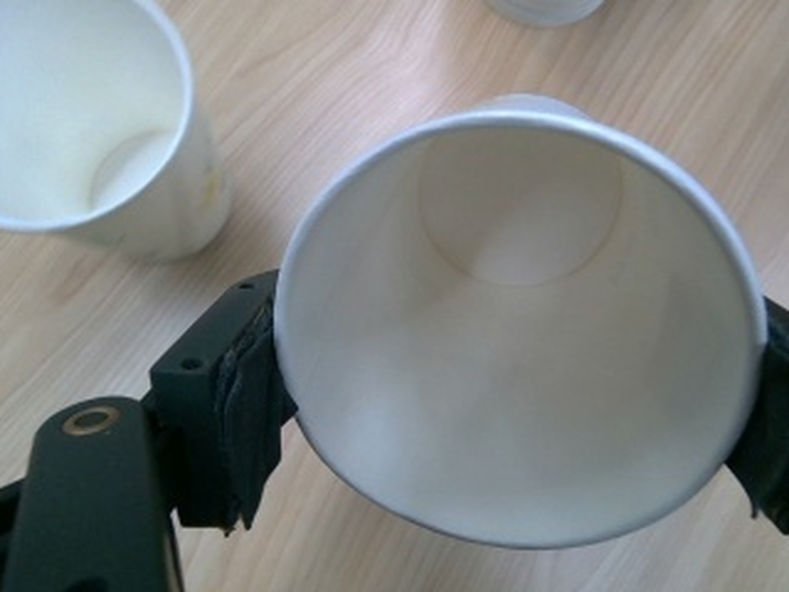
The width across the white paper cup at (521, 336) works out to 7.1 centimeters.
Measured from the camera, the white paper cup at (521, 336) is 13.9 centimeters away.
